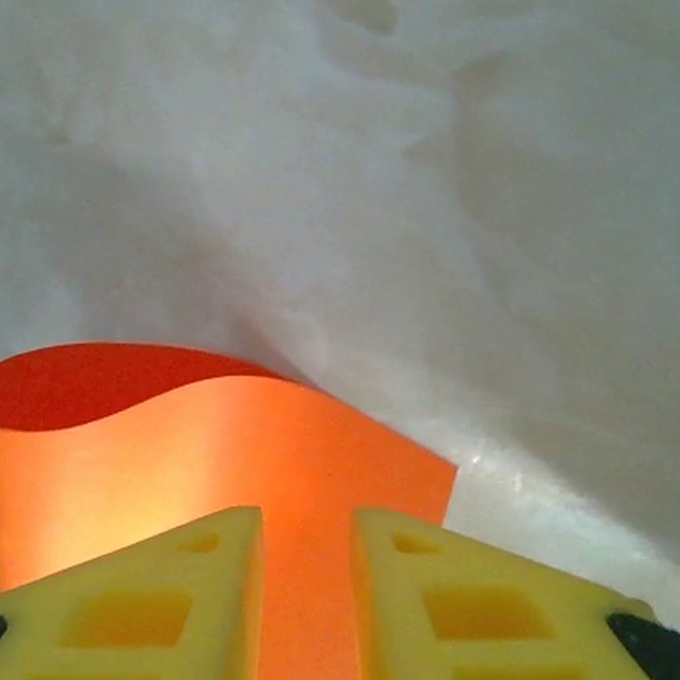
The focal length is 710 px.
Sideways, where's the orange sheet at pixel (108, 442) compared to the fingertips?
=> 1.3 in left.
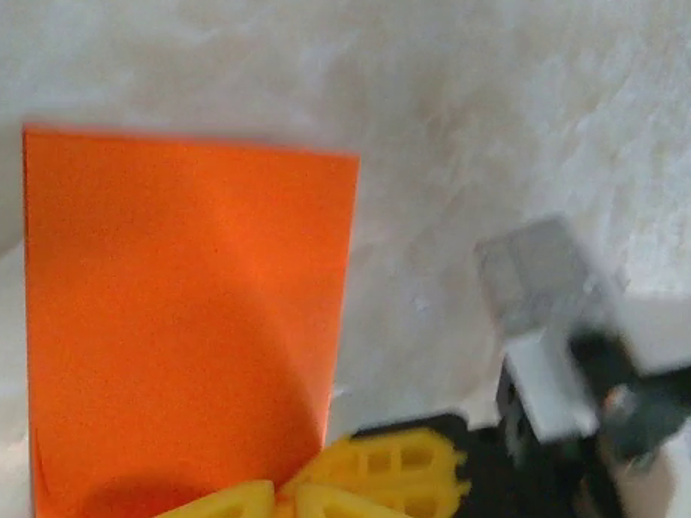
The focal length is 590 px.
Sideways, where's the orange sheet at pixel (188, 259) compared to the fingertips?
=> 1.0 in left.
